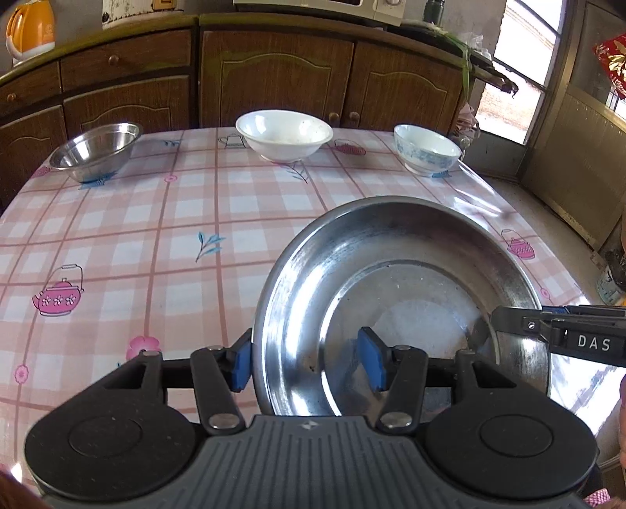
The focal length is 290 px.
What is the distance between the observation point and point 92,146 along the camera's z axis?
0.367 m

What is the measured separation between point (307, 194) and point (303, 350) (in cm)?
26.7

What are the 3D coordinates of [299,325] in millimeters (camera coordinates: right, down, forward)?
(-6, 31, 158)

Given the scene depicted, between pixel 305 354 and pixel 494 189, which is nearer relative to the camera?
pixel 305 354

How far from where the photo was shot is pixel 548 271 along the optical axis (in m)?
0.346

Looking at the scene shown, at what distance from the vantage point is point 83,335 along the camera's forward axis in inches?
7.56

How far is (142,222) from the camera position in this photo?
29.8cm

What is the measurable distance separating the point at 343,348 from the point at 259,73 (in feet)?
2.230

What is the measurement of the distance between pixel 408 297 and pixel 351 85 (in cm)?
68.2

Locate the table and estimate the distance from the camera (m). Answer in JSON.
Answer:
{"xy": [156, 234], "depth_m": 0.288}

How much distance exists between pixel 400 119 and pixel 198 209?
2.226 ft

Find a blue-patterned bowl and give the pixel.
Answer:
(426,148)

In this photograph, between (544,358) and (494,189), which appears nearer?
(544,358)

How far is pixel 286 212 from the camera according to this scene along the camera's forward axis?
1.123 ft

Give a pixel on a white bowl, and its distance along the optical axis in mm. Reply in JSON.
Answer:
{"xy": [283, 135], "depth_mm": 473}

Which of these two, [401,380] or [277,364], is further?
[277,364]

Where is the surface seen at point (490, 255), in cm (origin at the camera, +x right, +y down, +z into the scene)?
(13.2, -0.9, 18.8)

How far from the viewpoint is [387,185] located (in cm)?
43.5

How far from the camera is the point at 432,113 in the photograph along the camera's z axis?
0.744 meters

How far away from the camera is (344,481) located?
4.4cm

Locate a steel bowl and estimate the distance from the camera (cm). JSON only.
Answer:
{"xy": [96, 150], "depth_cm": 37.1}

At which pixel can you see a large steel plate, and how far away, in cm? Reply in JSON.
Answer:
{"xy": [403, 289], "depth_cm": 18.6}
